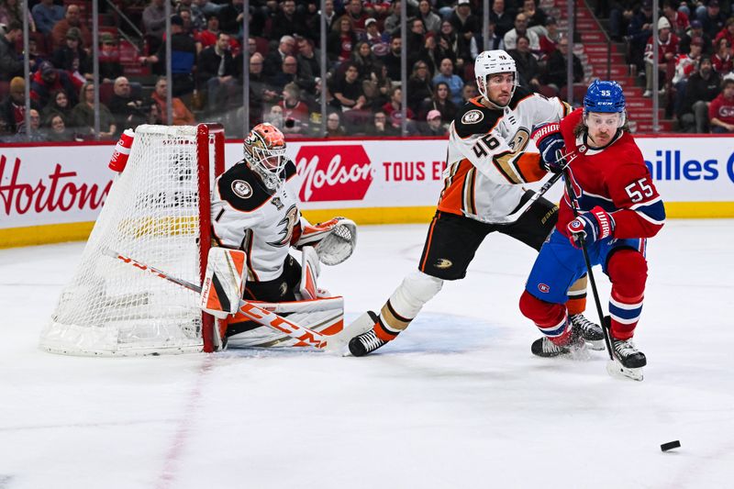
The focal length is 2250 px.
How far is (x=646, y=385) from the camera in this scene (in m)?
7.46

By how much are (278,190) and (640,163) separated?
5.52 ft

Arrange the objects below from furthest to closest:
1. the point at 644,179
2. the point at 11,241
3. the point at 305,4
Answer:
the point at 305,4, the point at 11,241, the point at 644,179

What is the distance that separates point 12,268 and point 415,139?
5735 millimetres

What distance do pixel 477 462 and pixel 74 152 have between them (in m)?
10.4

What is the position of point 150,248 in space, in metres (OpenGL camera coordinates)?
(-0.87, -0.01, -9.03)

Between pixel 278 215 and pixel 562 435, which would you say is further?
pixel 278 215

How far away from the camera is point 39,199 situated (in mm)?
15656

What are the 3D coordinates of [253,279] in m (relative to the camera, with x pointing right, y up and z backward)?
(-0.44, -0.13, -8.69)

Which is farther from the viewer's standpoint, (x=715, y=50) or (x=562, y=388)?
(x=715, y=50)

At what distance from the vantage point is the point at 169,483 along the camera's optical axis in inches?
216

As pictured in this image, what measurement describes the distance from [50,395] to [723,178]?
12210 millimetres

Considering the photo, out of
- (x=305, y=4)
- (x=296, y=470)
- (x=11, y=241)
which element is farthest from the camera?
(x=305, y=4)

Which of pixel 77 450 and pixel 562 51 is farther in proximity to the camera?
pixel 562 51

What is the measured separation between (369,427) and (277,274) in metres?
2.43

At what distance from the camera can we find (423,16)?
18828mm

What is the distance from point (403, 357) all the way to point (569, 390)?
1225 mm

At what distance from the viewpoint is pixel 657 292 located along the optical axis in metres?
11.4

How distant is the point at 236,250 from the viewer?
27.2 ft

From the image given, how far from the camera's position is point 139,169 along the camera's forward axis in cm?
891

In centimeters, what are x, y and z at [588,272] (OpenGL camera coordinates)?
(74, -10, -752)

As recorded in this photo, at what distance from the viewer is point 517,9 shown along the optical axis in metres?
19.2

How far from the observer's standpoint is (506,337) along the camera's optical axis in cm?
925
